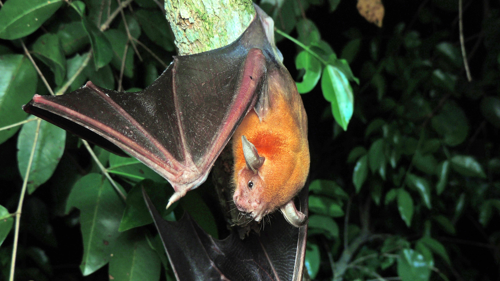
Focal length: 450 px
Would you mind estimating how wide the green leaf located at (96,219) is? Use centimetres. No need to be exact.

~4 cm

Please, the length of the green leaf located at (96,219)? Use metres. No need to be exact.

~0.06 m

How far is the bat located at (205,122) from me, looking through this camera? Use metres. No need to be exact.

~0.27 m

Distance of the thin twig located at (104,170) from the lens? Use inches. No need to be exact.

~12 in

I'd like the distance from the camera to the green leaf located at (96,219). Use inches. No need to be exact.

~12 in

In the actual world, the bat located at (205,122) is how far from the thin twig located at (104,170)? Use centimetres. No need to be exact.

~9 cm

